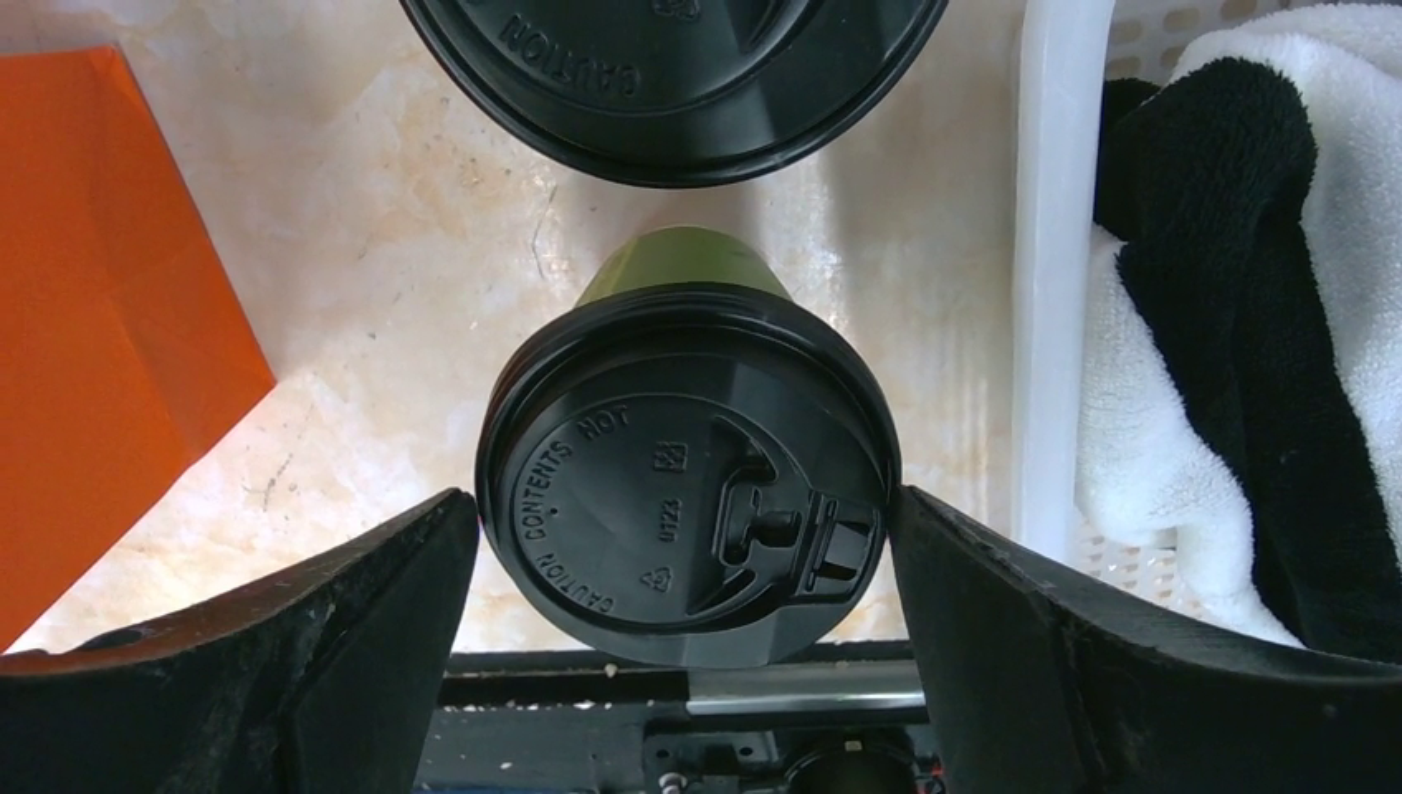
Operator: Quick check: the black lid at (688,455) wider than 2 inches?
Robot: Yes.
Operator: Depth reading at the black lid at (688,455)? (Unit: inches) Leave out the unit.
Robot: 5.3
